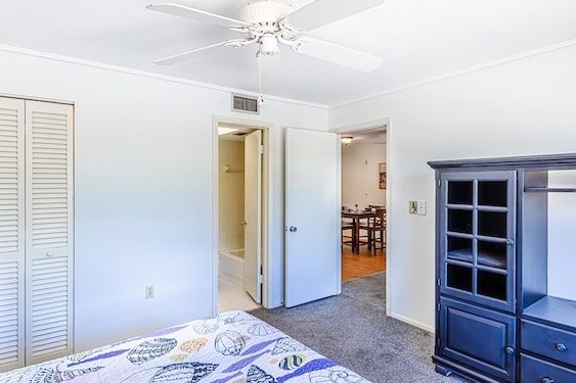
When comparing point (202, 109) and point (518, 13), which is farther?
point (202, 109)

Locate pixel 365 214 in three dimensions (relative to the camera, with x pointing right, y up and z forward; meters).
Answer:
(1.45, -0.44, 6.62)

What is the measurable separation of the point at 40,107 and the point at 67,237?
3.24 ft

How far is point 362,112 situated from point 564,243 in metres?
2.16

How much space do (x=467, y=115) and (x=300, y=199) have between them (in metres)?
1.81

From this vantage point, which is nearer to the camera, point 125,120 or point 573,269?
point 573,269

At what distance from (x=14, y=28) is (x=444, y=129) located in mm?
3226

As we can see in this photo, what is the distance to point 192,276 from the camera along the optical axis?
327 cm

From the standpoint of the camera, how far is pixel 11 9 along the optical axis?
6.23ft

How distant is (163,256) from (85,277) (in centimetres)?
62

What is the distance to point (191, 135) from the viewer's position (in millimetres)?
3237

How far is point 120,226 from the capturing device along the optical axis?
2.88 metres

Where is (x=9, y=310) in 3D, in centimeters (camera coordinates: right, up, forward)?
(-198, -85, 246)

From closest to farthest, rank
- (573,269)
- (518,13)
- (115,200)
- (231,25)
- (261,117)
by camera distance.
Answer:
1. (231,25)
2. (518,13)
3. (573,269)
4. (115,200)
5. (261,117)

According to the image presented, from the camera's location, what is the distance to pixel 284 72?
295 centimetres

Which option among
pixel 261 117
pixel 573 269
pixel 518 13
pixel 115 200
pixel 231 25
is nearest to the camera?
pixel 231 25

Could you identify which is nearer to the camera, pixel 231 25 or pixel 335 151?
pixel 231 25

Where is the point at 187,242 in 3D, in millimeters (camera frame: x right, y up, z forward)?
(-929, -473, 3236)

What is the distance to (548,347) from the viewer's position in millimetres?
2038

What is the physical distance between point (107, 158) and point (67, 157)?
0.28 meters

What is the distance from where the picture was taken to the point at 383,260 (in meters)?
6.14

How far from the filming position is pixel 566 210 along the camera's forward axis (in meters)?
2.38

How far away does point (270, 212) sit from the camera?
3.83 metres
